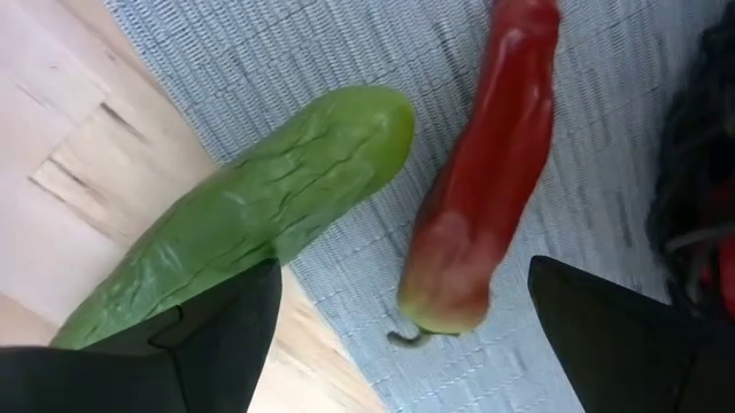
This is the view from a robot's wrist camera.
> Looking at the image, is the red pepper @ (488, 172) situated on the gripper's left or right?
Right, I think.
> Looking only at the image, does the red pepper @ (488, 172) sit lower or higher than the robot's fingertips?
In the image, the red pepper @ (488, 172) appears higher than the robot's fingertips.
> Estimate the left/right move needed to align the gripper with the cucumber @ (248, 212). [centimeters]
Probably 4.5 centimeters to the left.
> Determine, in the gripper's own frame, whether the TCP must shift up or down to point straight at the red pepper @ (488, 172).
Go up.
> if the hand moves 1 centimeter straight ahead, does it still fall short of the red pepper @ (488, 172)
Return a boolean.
true
